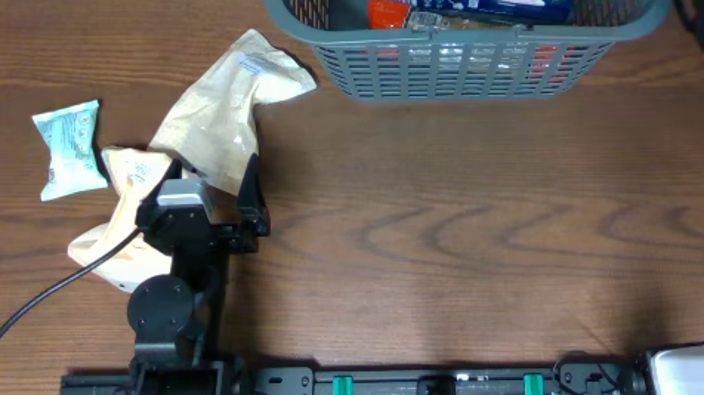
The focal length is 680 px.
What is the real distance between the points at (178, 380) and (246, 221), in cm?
16.4
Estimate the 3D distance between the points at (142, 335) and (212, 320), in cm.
9.4
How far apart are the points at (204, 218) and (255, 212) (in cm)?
5.0
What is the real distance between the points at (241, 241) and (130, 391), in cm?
16.8
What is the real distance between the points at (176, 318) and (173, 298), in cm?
1.8
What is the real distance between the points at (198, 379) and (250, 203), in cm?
17.2
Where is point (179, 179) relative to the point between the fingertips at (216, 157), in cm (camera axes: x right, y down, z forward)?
-4.0, 2.4, -0.4
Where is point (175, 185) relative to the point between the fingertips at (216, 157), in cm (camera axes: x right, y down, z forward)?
-4.4, 3.1, -0.4
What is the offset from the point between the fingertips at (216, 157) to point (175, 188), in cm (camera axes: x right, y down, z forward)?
-4.4, 3.4, -0.5
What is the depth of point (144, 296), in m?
0.584
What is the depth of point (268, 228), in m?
0.728
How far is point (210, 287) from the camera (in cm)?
66.5
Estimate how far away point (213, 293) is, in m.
0.666
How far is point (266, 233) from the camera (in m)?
0.737
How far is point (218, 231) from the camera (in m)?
0.678
